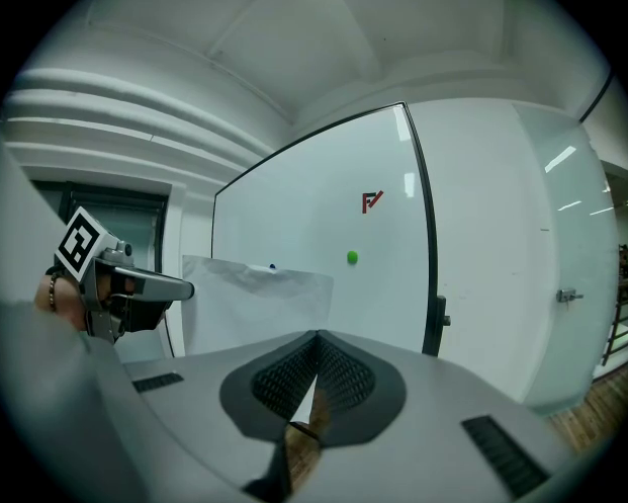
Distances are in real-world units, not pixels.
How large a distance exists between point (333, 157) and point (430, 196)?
0.317m

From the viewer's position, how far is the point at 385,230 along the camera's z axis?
36.2cm

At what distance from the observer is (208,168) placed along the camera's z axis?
3.451ft

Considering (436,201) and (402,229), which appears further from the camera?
(436,201)

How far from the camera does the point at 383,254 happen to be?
362 mm

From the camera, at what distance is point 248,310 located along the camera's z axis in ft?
0.622

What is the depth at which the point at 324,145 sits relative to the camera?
1.547ft

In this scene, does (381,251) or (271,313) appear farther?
(381,251)

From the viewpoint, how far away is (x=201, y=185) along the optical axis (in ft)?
3.363

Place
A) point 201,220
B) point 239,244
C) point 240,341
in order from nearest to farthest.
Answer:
point 240,341 < point 239,244 < point 201,220

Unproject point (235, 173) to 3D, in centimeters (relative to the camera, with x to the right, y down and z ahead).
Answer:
(-72.7, -71.7, 122.9)

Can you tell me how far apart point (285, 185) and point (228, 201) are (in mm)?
500

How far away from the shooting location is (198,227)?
1020mm

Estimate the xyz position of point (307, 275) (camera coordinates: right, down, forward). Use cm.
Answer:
(-0.8, 3.3, 20.2)

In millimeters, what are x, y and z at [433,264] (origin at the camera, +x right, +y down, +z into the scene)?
(272, 30, 295)

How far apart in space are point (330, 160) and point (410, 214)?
305 millimetres

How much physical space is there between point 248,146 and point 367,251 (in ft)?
3.491

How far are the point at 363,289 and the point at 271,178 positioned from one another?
57.2cm

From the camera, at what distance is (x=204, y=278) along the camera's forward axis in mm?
179

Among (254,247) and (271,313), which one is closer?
(271,313)

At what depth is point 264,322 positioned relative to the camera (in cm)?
19.1

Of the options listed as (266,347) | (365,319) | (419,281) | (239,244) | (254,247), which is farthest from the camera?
(239,244)

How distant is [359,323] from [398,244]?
0.767 ft
